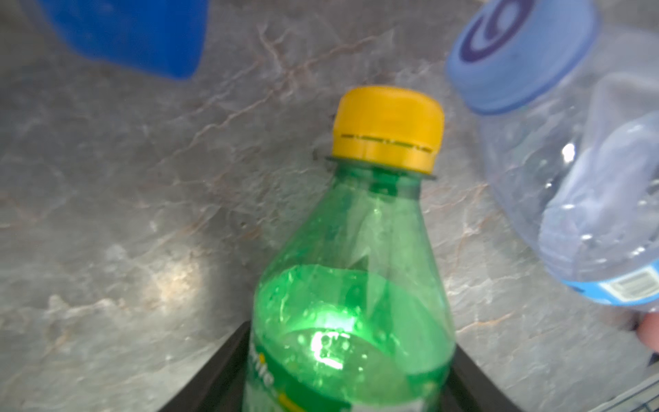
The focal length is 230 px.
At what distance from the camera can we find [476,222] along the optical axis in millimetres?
125

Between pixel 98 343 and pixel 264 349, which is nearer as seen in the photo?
pixel 264 349

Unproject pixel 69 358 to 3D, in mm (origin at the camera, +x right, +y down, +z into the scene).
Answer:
(-96, 53, 84)

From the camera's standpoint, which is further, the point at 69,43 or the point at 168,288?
the point at 168,288

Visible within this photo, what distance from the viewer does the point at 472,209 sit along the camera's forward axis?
122 mm

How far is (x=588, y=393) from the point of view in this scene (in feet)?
0.706

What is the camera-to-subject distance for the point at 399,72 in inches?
3.71

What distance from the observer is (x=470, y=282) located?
0.134 meters

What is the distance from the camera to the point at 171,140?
0.254ft

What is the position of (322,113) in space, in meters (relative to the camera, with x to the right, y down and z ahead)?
(-0.004, -0.032, 0.089)

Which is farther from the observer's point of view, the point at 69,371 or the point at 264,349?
the point at 69,371

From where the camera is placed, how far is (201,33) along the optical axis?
0.073 metres

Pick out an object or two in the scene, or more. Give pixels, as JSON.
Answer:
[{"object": "green bottle", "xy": [353, 285]}]

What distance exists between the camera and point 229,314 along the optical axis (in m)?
0.097

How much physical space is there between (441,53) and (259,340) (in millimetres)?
119

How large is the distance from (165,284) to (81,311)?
2.7 cm

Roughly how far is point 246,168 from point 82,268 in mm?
63

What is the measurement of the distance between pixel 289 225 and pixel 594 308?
9.84 inches
